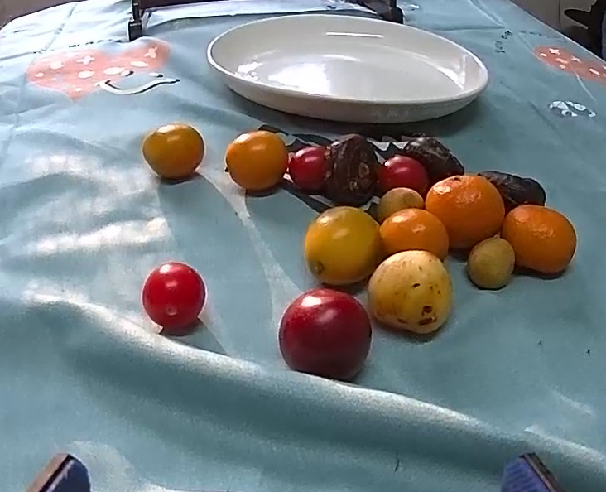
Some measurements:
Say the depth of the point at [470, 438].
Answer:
0.163 m.
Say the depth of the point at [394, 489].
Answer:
0.167 m.
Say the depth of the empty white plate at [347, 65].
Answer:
0.490 m.
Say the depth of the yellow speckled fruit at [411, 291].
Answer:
0.218 m.
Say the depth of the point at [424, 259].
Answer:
0.226 m.
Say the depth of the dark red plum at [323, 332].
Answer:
0.199 m.
